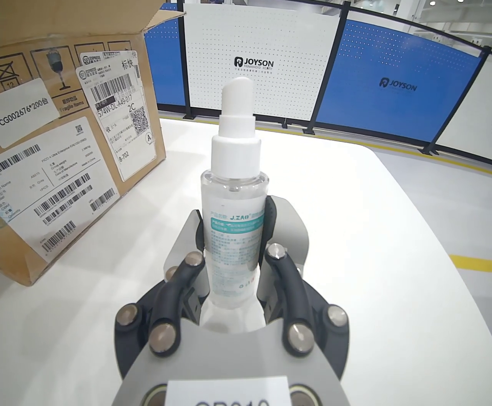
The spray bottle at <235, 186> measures 3cm across.
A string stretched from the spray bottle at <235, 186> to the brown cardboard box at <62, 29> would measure 17cm.
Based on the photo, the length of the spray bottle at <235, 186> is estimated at 13cm.
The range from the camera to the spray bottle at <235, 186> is 9cm.
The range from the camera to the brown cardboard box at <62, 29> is 11cm.
